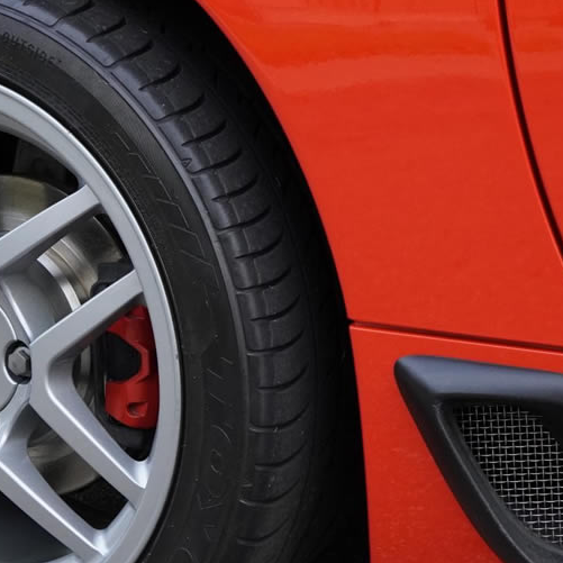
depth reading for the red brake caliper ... 2.0 meters
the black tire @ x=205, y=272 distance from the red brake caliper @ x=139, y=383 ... 0.2 meters
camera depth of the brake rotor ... 2.1 meters
